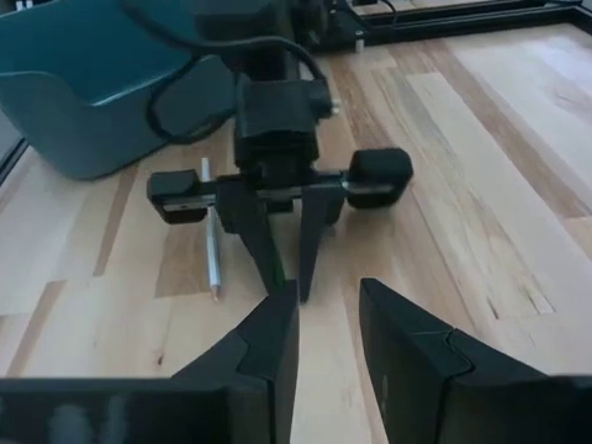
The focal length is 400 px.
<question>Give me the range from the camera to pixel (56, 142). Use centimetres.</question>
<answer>35.4 cm from the camera.</answer>
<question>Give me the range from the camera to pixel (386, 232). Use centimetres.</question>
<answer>31.6 cm from the camera.</answer>
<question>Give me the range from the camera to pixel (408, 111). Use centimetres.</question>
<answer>44.5 cm from the camera.</answer>
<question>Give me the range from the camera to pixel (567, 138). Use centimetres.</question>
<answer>38.7 cm from the camera.</answer>
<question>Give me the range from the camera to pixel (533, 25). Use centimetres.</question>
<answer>59.1 cm from the camera.</answer>
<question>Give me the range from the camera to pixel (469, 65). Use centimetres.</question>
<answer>51.3 cm from the camera.</answer>
